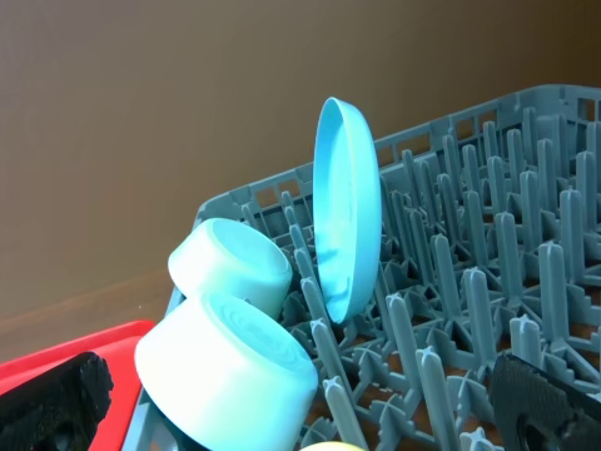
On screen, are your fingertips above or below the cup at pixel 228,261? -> Below.
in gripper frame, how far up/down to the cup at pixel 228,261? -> 9.6 cm down.
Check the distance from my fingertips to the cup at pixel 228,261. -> 24.9 cm.
